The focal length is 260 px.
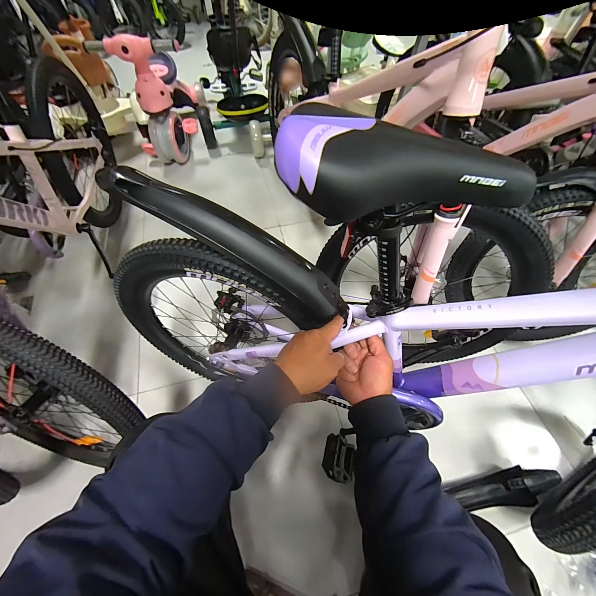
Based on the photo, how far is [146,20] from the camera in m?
1.69

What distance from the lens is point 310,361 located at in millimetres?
358

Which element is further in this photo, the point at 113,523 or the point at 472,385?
the point at 472,385

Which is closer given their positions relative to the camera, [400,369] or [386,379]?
[386,379]

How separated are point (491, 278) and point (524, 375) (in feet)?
2.24

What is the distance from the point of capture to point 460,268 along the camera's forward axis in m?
0.81

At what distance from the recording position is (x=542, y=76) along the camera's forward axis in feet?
2.81

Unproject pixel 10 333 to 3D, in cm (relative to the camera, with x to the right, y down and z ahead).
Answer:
(-45.7, 5.6, 41.9)

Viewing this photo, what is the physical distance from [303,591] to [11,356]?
78.3cm

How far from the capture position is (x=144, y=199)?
37.5 centimetres

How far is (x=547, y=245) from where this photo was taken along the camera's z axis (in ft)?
1.74

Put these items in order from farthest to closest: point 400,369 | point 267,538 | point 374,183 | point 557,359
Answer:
1. point 267,538
2. point 400,369
3. point 557,359
4. point 374,183

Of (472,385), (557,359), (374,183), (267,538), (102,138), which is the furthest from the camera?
(102,138)

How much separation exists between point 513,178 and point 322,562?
87.2 centimetres

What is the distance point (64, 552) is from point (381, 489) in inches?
12.15

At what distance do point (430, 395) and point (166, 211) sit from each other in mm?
577

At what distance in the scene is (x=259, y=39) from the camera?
178.4cm

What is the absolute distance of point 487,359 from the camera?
45.3 cm

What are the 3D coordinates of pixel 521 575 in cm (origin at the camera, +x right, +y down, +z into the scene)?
(25.6, 31.8, 30.3)

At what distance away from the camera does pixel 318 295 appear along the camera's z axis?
0.41 meters

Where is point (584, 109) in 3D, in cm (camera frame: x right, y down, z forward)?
(65.1, -42.8, 60.1)

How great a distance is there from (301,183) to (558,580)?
1062 mm
